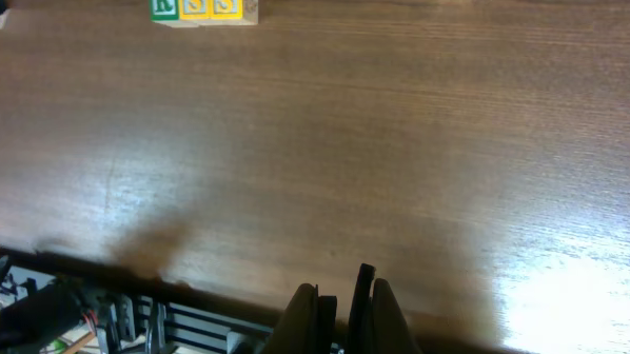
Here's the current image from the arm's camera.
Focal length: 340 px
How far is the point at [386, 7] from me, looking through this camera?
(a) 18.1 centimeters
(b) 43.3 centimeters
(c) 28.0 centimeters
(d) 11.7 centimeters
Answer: c
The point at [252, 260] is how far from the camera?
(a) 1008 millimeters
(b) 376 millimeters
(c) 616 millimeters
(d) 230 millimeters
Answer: b
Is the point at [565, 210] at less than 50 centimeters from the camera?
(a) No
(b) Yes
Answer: b
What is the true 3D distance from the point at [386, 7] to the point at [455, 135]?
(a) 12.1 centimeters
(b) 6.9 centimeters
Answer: a
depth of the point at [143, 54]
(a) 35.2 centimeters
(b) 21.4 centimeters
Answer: a
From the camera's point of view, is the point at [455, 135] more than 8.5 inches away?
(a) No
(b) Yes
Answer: b
